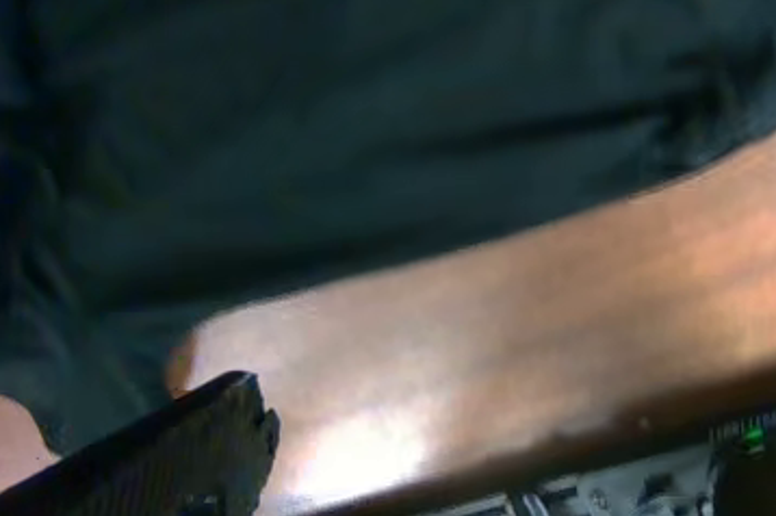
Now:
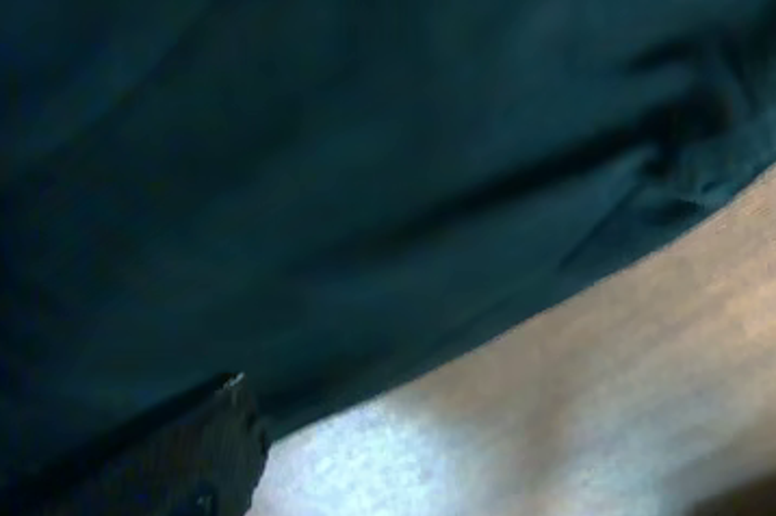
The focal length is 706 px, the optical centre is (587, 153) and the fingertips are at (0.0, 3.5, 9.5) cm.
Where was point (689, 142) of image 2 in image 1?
[693, 119]
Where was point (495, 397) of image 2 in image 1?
[494, 287]
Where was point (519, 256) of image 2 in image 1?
[552, 176]
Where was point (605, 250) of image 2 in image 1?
[616, 184]
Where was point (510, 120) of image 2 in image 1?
[574, 80]
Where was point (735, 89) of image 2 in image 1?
[732, 93]
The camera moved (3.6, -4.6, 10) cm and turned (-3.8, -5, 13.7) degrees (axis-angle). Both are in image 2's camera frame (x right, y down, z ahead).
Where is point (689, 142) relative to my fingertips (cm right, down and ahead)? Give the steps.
In image 1: (693, 119)
Lens distortion: small
Corrected for the turn = (693, 119) rotated by (3.8, 5, -13.7) degrees = (740, 39)
Shift in y = 39 - 142 = -103 px
Pixels from centre = 39 - 153 = -114 px
Depth = (focal length * move down - pixels from centre * move ahead) / shift = (706 * (-4.6) - (-114) * 10) / (-103) = (-3247.6 - (-1140)) / (-103) = -2107.6 / (-103) = 20.5 cm
Right of the camera = (x - centre x) * depth / focal length = (689 - 587) * 20.5 / 706 = 3.0 cm
Down from the camera = (y - centre y) * depth / focal length = (142 - 153) * 20.5 / 706 = -0.3 cm
Offset = (right, down, depth) - fingertips = (3.0, -0.3, 20.5) - (0.0, 3.5, 9.5) = (3.0, -3.8, 11.0) cm
Would the fingertips close on that exact spot? no
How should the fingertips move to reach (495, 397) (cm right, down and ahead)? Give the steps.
In image 1: (494, 287)
Lens distortion: small
Corrected for the turn = (494, 287) rotated by (3.8, 5, -13.7) degrees = (584, 249)
Shift in y = 249 - 397 = -148 px
Pixels from centre = 249 - 153 = 96 px
Depth = (focal length * move down - pixels from centre * move ahead) / shift = (706 * (-4.6) - 96 * 10) / (-148) = (-3247.6 - 960) / (-148) = -4207.6 / (-148) = 28.4 cm
Right of the camera = (x - centre x) * depth / focal length = (495 - 587) * 28.4 / 706 = -3.7 cm
Down from the camera = (y - centre y) * depth / focal length = (397 - 153) * 28.4 / 706 = 9.8 cm
Offset = (right, down, depth) - fingertips = (-3.7, 9.8, 28.4) - (0.0, 3.5, 9.5) = (-3.7, 6.3, 18.9) cm
Would the fingertips close on that exact spot? no
